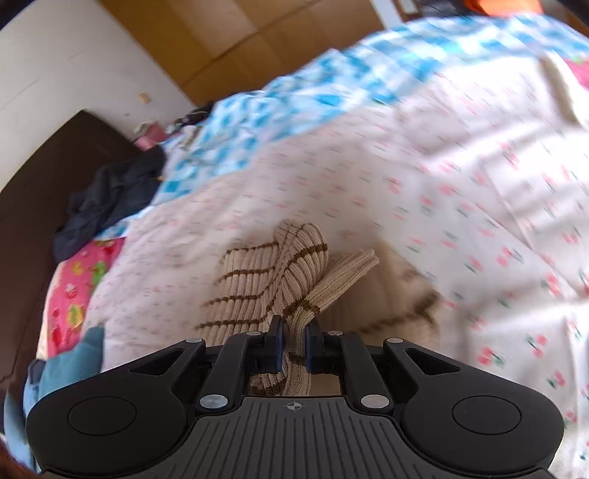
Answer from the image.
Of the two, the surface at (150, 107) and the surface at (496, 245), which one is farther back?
The surface at (150, 107).
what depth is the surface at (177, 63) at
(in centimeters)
168.9 cm.
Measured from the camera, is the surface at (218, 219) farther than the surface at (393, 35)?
No.
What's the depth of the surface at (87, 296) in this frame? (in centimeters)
59.5 cm.
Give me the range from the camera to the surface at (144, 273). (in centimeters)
51.3 cm.
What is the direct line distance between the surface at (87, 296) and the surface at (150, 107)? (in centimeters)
162.8 cm.
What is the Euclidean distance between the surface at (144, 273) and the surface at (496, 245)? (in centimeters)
58.1 cm.
